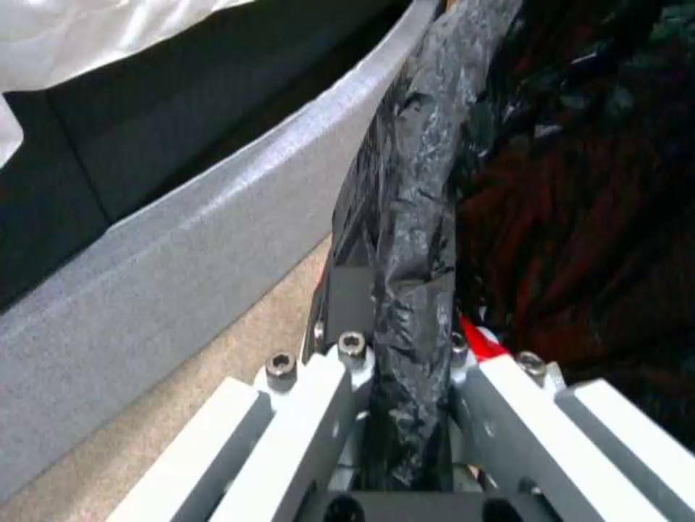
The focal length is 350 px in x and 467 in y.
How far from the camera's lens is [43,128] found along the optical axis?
11.37 inches

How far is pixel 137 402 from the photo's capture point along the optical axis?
0.468 meters

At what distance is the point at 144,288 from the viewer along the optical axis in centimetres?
39.6

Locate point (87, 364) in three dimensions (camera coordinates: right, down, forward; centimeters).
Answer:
(-28.8, 8.7, 38.8)

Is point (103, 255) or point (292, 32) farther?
point (292, 32)

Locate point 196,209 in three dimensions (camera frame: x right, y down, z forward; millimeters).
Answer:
(-174, -44, 408)

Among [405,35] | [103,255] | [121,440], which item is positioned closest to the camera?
[103,255]

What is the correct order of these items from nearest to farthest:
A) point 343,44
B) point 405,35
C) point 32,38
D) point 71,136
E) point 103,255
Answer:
point 32,38 → point 71,136 → point 103,255 → point 343,44 → point 405,35

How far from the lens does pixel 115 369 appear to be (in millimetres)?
418

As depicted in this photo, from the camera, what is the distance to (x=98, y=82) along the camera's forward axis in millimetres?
303

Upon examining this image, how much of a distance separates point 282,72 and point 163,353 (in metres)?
0.316

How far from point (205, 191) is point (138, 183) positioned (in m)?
0.071

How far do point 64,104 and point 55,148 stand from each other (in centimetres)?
3.2

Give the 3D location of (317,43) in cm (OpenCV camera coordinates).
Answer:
(-4.0, -22.5, 49.0)

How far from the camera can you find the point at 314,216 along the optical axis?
57.2 centimetres

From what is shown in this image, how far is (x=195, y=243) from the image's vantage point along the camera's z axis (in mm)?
421

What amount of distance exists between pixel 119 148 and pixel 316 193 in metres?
0.274

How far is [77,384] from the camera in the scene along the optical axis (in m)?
0.390

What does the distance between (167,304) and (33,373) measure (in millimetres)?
132

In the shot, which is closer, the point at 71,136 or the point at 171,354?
the point at 71,136

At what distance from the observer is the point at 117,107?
1.066 ft

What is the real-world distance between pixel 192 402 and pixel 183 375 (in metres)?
0.035

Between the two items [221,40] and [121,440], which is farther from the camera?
[121,440]
